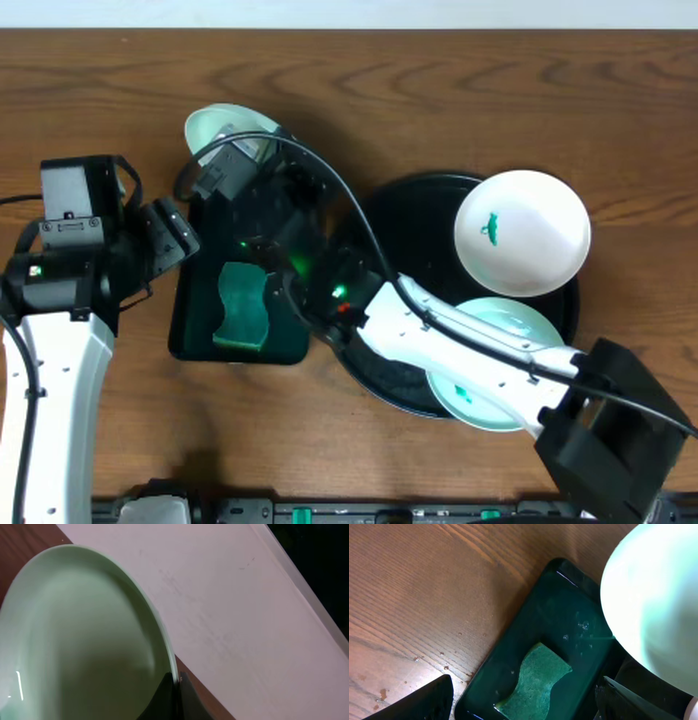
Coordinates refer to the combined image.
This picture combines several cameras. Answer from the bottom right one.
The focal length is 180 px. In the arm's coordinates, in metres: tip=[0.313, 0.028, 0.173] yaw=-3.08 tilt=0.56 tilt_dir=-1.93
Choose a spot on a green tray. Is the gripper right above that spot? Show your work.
Green tray: pixel (534, 617)
Going straight down, the gripper lands at: (495, 649)
Error right in the picture ≈ 0.062 m
Error up in the picture ≈ 0.051 m
Picture right, in the arm's axes = (cos(yaw), sin(yaw)) = (cos(-3.08), sin(-3.08)) = (-0.998, -0.062)
Picture up, in the arm's axes = (-sin(yaw), cos(yaw)) = (0.062, -0.998)
Move = error right × picture right + error up × picture up = 0.062 × (-0.998, -0.062) + 0.051 × (0.062, -0.998) = (-0.059, -0.055) m
Target = tip + move = (0.313, 0.028) + (-0.059, -0.055) = (0.254, -0.027) m
Length of the move = √((-0.059)² + (-0.055)²) = 0.081 m
Lined up (within 0.02 m)? 0.081 ≥ 0.02, so no
